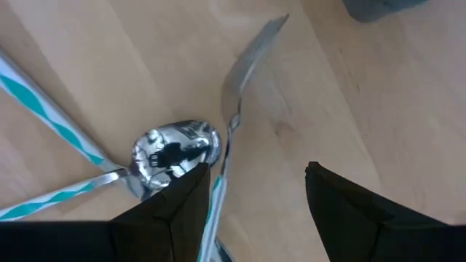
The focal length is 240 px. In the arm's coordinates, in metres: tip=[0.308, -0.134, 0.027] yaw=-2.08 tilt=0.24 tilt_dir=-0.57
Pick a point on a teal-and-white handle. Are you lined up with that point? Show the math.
Teal-and-white handle: at (17, 84)
Going straight down, the gripper lands at: (250, 153)
Gap right in the image ≈ -0.130 m
Gap up in the image ≈ 0.043 m
Image right, in the arm's axes = (cos(yaw), sin(yaw)) = (cos(-2.08), sin(-2.08)) = (-0.487, -0.873)
Image up, in the arm's axes = (-sin(yaw), cos(yaw)) = (0.873, -0.487)
Move = gap right × image right + gap up × image up = -0.130 × (-0.487, -0.873) + 0.043 × (0.873, -0.487) = (0.101, 0.093) m
Target = tip + move = (0.308, -0.134) + (0.101, 0.093) = (0.409, -0.041) m
Distance to move = √(0.101² + 0.093²) = 0.137 m
Lined up (within 0.02 m)? 0.137 ≥ 0.02, so no
